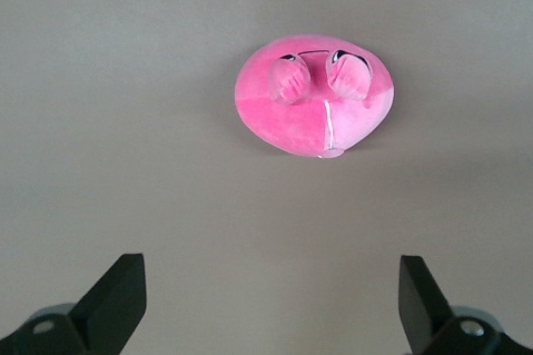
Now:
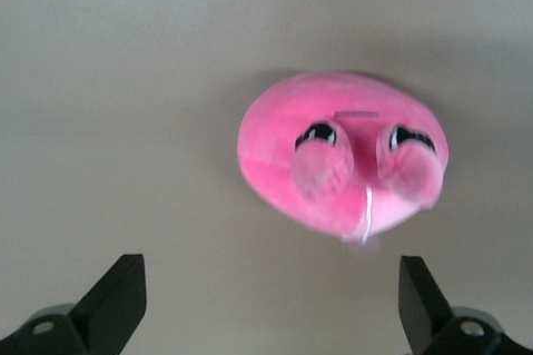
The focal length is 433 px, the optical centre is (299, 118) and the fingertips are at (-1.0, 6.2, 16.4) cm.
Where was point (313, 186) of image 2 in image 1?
[280, 90]
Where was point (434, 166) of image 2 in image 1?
[364, 70]
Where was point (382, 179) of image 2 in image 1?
[330, 86]
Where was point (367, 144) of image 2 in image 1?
[321, 69]
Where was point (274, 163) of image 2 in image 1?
[259, 96]
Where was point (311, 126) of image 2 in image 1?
[279, 58]
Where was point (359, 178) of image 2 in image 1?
[317, 93]
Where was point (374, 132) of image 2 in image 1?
[324, 59]
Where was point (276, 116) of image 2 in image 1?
[258, 63]
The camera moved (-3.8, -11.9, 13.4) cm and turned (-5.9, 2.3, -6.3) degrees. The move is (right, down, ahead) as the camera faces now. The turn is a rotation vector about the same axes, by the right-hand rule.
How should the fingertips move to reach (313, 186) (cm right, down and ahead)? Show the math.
Same point in image 1: (280, 90)
Lens distortion: small
Corrected for the turn = (280, 90) rotated by (5.9, -2.3, 6.3) degrees = (268, 42)
Disparity in y = 42 − 186 = -144 px
Pixels from centre = 42 − 118 = -76 px
Depth = (focal length × move down − pixels from centre × move ahead) / disparity = (433 × (-11.9) − (-76) × 13.4) / (-144) = (-5152.7 − (-1018.4)) / (-144) = -4134.3 / (-144) = 28.7 cm
Right of the camera = (x − centre x) × depth / focal length = (313 − 299) × 28.7 / 433 = 0.9 cm
Down from the camera = (y − centre y) × depth / focal length = (186 − 118) × 28.7 / 433 = 4.5 cm
From the fingertips = (right, down, depth) − fingertips = (0.9, 4.5, 28.7) − (-1.0, 6.2, 16.4) = (1.9, -1.7, 12.3) cm
Between the fingers? no
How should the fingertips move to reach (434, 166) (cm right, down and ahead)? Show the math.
Same point in image 1: (364, 70)
Lens distortion: small
Corrected for the turn = (364, 70) rotated by (5.9, -2.3, 6.3) degrees = (355, 31)
Disparity in y = 31 − 166 = -135 px
Pixels from centre = 31 − 118 = -87 px
Depth = (focal length × move down − pixels from centre × move ahead) / disparity = (433 × (-11.9) − (-87) × 13.4) / (-135) = (-5152.7 − (-1165.8)) / (-135) = -3986.9 / (-135) = 29.5 cm
Right of the camera = (x − centre x) × depth / focal length = (434 − 299) × 29.5 / 433 = 9.2 cm
Down from the camera = (y − centre y) × depth / focal length = (166 − 118) × 29.5 / 433 = 3.3 cm
From the fingertips = (right, down, depth) − fingertips = (9.2, 3.3, 29.5) − (-1.0, 6.2, 16.4) = (10.2, -2.9, 13.1) cm
Between the fingers? no
